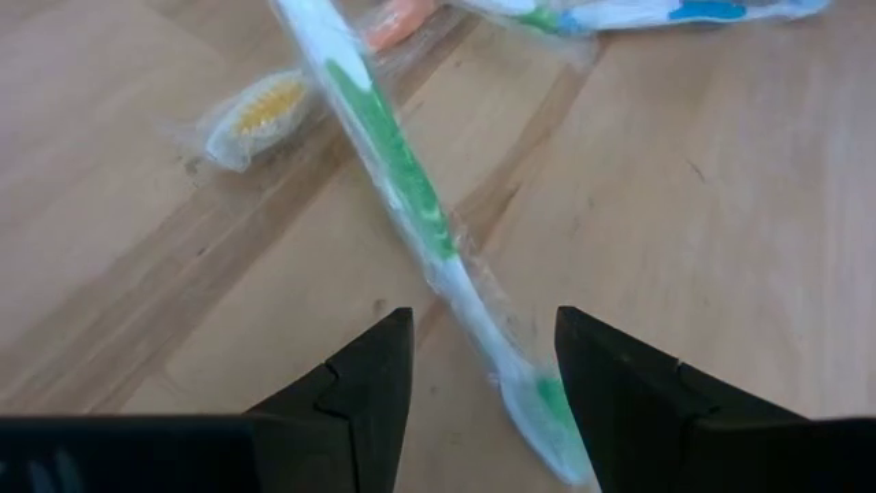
To aim the arm at the green toothbrush, jog it 1.4cm right and 2.1cm down.
In this image, the depth of the green toothbrush is roughly 11.6cm.
